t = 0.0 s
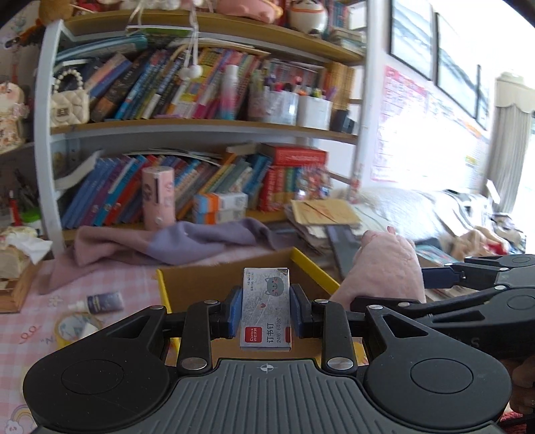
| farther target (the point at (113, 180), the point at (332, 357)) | point at (113, 180) |
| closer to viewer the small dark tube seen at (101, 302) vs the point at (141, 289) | small dark tube seen at (101, 302) |
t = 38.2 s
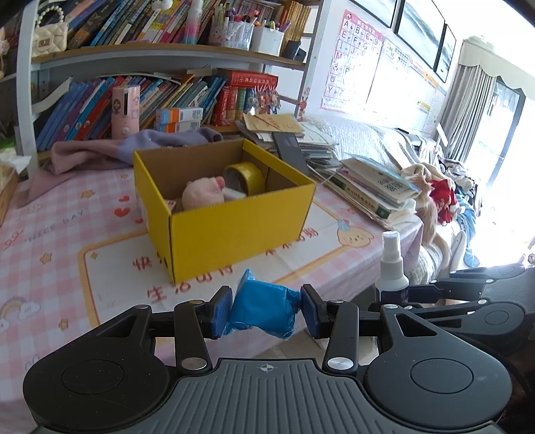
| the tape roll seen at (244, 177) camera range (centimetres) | 46.1 |
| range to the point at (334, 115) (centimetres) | 140.6 |
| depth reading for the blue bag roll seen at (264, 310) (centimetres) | 12.9 |
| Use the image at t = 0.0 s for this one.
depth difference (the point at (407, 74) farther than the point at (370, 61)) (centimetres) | 45.9 |
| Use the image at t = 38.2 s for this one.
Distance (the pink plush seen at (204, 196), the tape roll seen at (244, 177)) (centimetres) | 10.2 |
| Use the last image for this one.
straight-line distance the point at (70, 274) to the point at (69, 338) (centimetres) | 11.1 |
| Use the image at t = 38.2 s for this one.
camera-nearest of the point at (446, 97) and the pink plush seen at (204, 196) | pink plush seen at (204, 196) |
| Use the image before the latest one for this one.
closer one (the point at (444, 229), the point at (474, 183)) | point at (444, 229) |
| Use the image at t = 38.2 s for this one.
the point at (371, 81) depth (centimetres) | 143.5 |
